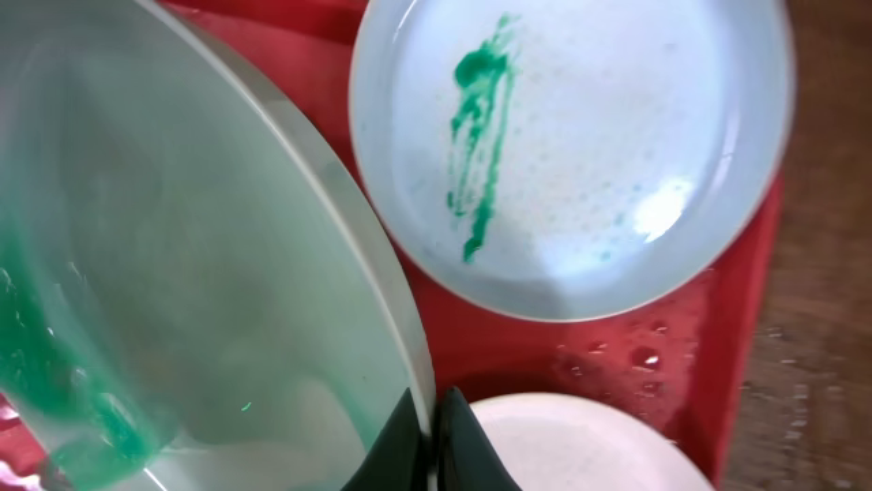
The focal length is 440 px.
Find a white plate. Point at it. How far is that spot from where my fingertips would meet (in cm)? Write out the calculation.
Where the fingertips would meet: at (431, 406), depth ≈ 9.5 cm
White plate: at (562, 216), depth ≈ 20.8 cm
Forward = object depth − fingertip depth = 20.8 − 9.5 = 11.3 cm
Right of the fingertips ≈ 6.1 cm
Down from the fingertips ≈ -4.8 cm
Straight-line distance = √(forward² + right² + down²) = √(11.3² + 6.1² + (-4.8)²) = 13.7 cm
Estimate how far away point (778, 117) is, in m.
0.183
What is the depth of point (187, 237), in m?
0.131
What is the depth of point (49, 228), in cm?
14.6
